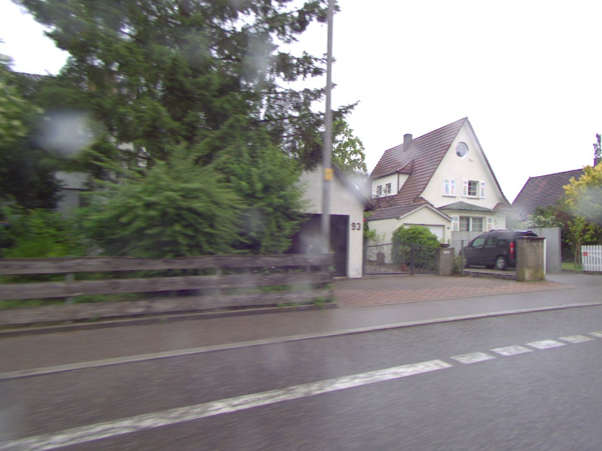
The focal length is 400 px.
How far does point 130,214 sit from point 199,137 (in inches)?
84.3

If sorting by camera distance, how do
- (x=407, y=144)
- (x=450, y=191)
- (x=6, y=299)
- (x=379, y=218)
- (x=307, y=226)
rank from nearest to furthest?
(x=6, y=299), (x=307, y=226), (x=379, y=218), (x=450, y=191), (x=407, y=144)

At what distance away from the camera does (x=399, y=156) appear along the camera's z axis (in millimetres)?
37357

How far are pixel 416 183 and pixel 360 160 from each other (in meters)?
15.7

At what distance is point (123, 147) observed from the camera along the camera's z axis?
8884 mm

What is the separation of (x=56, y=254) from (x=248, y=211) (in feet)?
11.4

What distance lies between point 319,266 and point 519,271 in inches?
298

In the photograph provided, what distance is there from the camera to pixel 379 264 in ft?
56.7

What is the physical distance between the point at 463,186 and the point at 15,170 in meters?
29.2

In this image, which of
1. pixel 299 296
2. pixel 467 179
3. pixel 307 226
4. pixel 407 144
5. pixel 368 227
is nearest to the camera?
pixel 299 296

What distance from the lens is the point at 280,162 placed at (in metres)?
8.61

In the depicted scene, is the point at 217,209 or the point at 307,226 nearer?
the point at 217,209

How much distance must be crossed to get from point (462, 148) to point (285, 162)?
28267mm

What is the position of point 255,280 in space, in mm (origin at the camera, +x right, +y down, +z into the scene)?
(-743, 866, 6617)

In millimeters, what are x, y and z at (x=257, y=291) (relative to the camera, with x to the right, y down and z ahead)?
(-705, 1037, 6614)

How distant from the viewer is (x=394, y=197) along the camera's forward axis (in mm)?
27349

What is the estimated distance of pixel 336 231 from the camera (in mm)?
13905

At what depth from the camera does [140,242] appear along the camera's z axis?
21.4ft

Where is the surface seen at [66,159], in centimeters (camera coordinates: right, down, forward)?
(-448, -122, 790)

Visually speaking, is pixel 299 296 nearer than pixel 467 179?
Yes

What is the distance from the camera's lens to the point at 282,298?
690 centimetres

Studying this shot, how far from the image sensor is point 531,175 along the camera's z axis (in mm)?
45316

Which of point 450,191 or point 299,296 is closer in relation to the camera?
point 299,296
